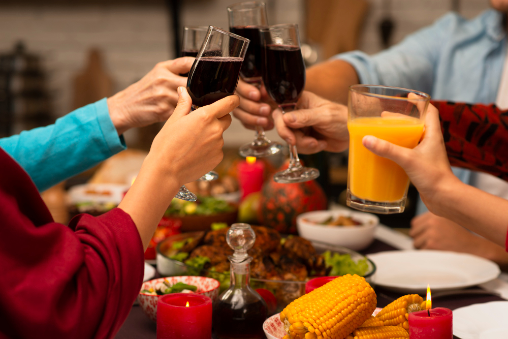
The clear glass tumbler: how wide, in m? Return JSON.
=> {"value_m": 0.090}
When you look at this picture and think about how far things are from the camera, which would you say is nearer, the white plate at [431, 270] or the clear glass tumbler? Return JSON.
=> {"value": "clear glass tumbler"}
Actual length of the white plate at [431, 270], please. [m] Return JSON.
=> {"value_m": 0.219}
Quick question, how long is the serving bowl at [272, 285], in m? Return JSON.
=> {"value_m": 0.322}
between the red patterned bowl at [194, 281] and the small white bowl with food at [339, 227] which is further from camera
Return JSON.
=> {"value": "small white bowl with food"}
